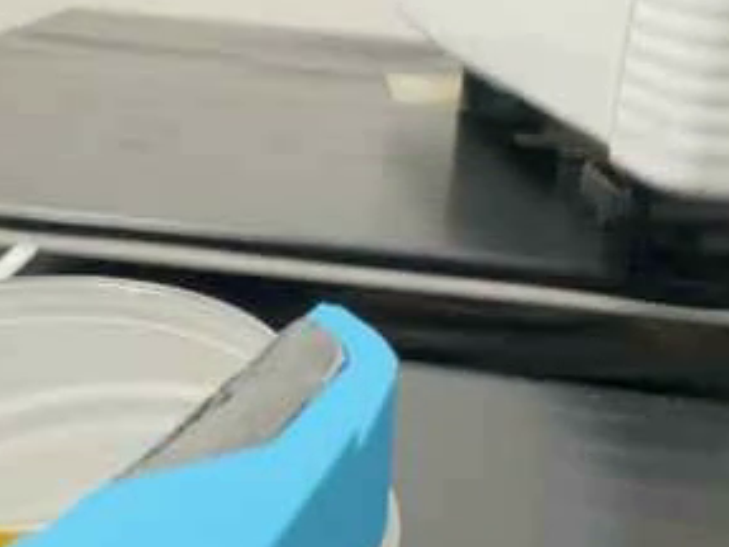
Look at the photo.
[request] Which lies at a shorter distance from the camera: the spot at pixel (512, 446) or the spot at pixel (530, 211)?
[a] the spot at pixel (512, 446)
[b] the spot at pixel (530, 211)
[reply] [a]
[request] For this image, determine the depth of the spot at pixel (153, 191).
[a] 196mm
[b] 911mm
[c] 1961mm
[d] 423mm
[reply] [d]
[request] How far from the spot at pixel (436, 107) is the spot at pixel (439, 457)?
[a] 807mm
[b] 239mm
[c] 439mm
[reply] [c]
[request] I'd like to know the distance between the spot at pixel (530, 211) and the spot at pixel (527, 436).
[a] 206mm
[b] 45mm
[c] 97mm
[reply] [a]
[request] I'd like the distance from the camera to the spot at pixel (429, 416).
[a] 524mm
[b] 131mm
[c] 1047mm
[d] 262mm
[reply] [d]
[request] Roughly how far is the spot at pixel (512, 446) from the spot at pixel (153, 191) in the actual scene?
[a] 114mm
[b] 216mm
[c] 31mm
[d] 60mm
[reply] [b]
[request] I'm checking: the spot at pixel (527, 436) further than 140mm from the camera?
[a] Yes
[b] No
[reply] [a]
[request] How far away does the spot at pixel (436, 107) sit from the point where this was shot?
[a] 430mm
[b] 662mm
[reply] [b]
